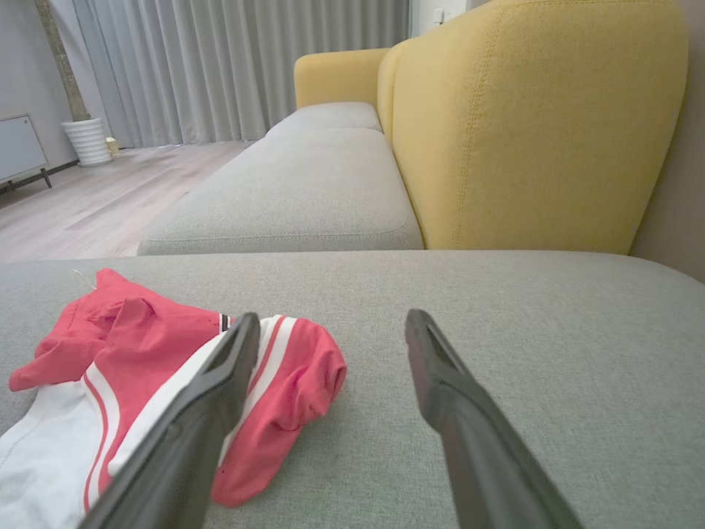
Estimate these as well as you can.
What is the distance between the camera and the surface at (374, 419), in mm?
242
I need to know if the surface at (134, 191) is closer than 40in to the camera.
no
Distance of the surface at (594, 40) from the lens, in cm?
47.6
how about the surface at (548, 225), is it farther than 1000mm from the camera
no
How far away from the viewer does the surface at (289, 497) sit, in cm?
19.9
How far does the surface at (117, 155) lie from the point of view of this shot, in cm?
341.9
